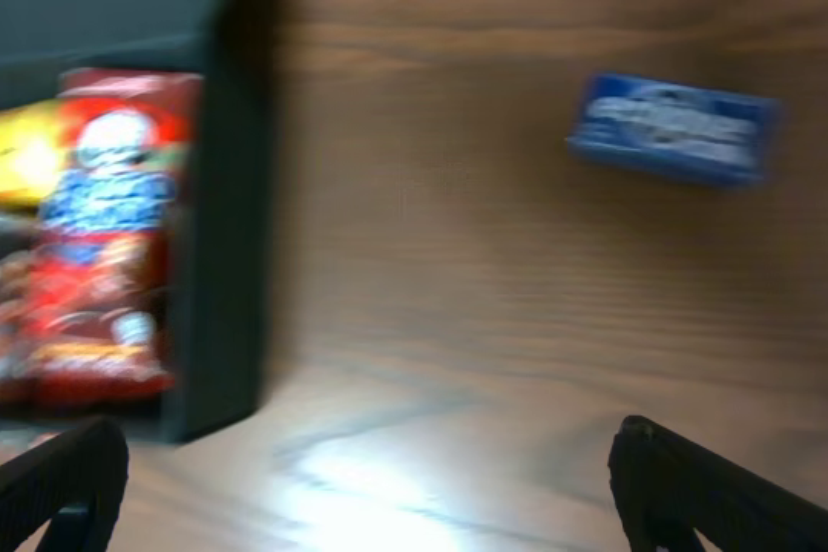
- what depth is the blue Eclipse gum pack at (686, 132) at
[cm] Answer in a sentence.
- The depth of the blue Eclipse gum pack at (686, 132) is 22.2 cm.
- Which one, up or down in the camera frame, makes the tool point straight at the blue Eclipse gum pack at (686, 132)? Answer in a sentence.
- For the fingers to point right at the blue Eclipse gum pack at (686, 132), the wrist-cam view says move up.
- Should the TCP slide left or right to align with the blue Eclipse gum pack at (686, 132)? Answer in a sentence.
- To center on the blue Eclipse gum pack at (686, 132), the arm must translate right.
- How much space is there between your fingertips and the red biscuit pack at (92, 322) (cm)? Answer in a sentence.
- The distance separating the red biscuit pack at (92, 322) from the fingertips is 16.3 cm.
